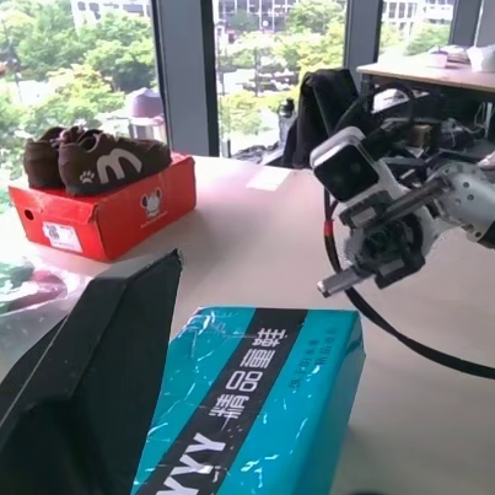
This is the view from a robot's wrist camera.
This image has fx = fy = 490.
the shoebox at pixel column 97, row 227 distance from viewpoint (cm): 51.5
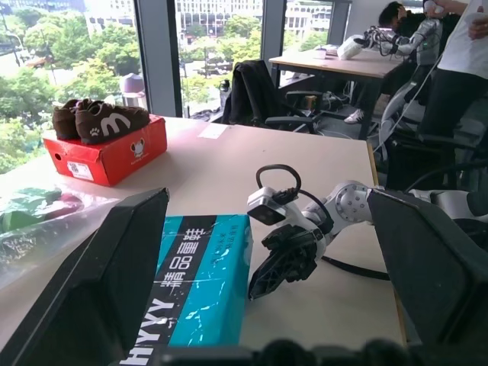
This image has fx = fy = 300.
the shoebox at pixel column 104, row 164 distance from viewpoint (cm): 52.8
